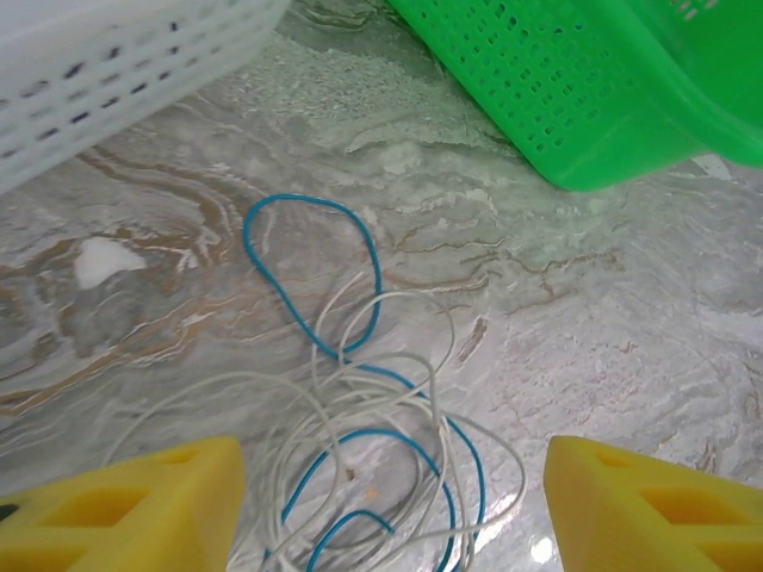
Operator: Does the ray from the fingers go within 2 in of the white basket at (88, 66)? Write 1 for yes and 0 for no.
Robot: 0
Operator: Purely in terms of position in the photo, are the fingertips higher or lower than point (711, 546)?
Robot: The fingertips are higher in the photo.
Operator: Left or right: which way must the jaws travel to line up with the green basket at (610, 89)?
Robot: Right, I think.
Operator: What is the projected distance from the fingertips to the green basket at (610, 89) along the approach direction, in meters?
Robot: Something like 0.125 m.
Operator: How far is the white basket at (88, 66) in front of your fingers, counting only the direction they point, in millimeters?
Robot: About 60 mm.
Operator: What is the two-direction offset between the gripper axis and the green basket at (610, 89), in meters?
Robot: It's 0.083 m right and 0.063 m up in the gripper's frame.
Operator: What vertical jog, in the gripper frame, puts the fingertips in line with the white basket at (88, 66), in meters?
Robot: The up/down move of the end effector in its own frame that lines it up with the white basket at (88, 66) is 0.072 m up.
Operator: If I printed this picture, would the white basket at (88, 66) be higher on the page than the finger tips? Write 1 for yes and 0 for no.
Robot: 1.
